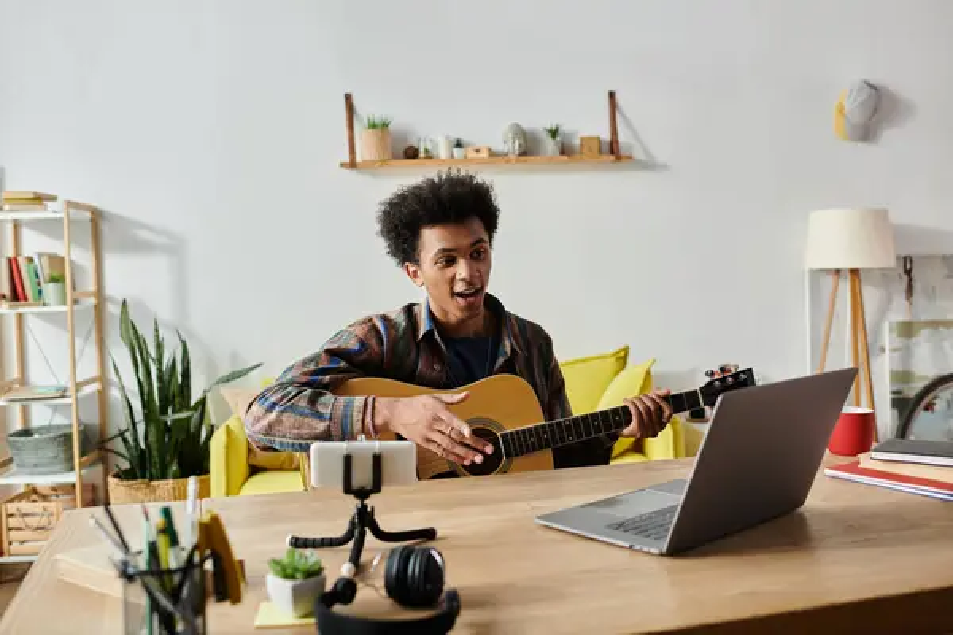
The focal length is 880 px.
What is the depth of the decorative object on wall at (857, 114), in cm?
391.2
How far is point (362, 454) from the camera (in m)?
1.06
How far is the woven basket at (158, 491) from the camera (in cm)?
325.8
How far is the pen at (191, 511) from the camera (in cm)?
81.3
